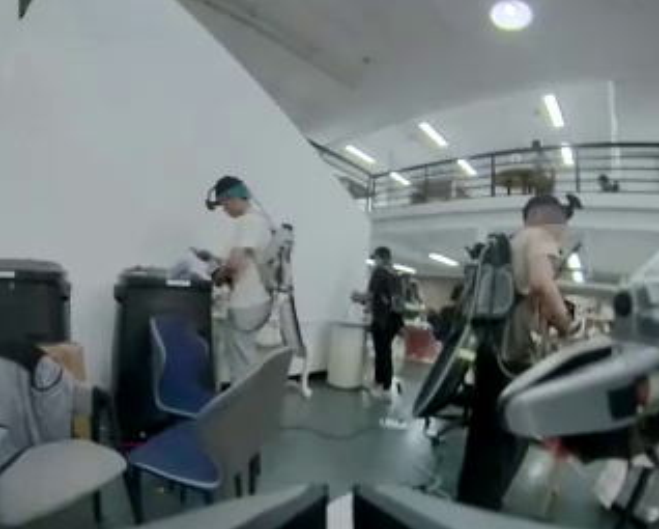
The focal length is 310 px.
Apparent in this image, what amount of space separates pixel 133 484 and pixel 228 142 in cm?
266.6

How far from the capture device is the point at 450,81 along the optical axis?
20.158 feet

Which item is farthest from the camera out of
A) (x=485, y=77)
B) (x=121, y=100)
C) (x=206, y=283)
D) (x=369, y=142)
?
(x=369, y=142)

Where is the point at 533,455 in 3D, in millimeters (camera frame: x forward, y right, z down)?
(1760, 1529, 1334)

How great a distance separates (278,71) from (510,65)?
15.363 ft

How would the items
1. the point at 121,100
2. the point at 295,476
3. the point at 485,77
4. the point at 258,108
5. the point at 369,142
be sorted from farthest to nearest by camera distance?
the point at 369,142, the point at 485,77, the point at 258,108, the point at 121,100, the point at 295,476

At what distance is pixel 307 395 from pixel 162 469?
221.4cm

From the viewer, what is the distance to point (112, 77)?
79.18 inches

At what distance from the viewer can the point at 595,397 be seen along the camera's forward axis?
0.121m

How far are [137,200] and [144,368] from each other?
1.320 m

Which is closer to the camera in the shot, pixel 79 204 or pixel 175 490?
pixel 175 490

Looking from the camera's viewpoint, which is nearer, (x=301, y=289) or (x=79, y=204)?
(x=79, y=204)

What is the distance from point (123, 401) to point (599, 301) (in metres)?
5.719

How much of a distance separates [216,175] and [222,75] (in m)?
0.965

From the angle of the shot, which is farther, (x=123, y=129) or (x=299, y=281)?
(x=299, y=281)

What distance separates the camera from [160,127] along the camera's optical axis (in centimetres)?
229.4

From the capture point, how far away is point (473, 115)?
7.024m

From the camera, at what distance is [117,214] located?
81.56 inches

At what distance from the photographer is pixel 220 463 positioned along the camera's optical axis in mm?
710

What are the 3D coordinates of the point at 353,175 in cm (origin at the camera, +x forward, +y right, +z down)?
(678.6, 50.4, -192.4)

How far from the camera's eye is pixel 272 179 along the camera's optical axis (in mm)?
3061

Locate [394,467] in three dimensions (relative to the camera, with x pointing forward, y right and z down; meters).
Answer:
(1.600, 0.404, 1.214)

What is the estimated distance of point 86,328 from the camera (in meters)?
1.879
